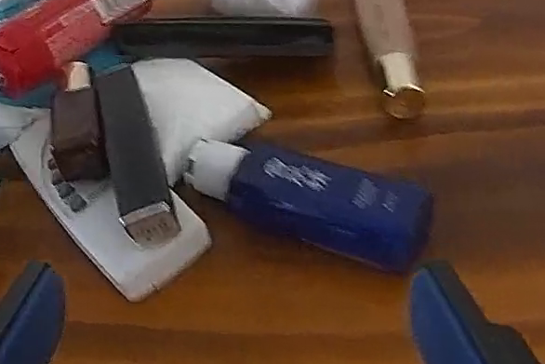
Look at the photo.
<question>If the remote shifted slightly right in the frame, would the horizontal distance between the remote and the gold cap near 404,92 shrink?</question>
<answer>Yes.</answer>
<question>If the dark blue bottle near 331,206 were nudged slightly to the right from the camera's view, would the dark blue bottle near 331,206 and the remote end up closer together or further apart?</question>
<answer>Further apart.</answer>
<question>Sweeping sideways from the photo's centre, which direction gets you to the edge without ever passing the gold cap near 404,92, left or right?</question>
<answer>Left.</answer>
